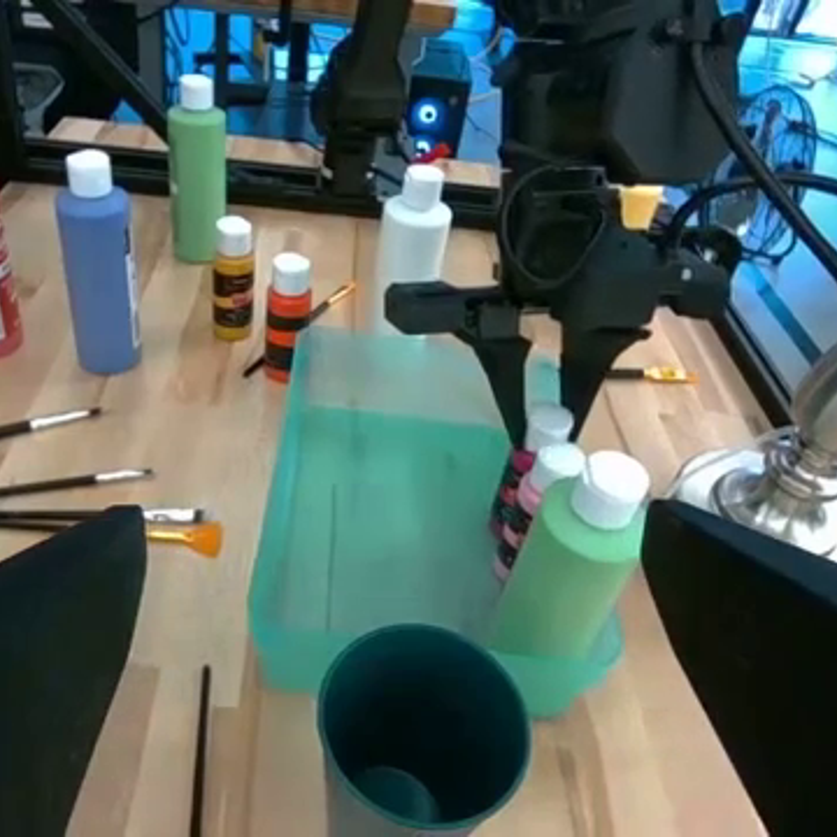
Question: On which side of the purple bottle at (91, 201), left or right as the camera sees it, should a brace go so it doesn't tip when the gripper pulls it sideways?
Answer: right

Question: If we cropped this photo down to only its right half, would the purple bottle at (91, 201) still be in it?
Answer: no

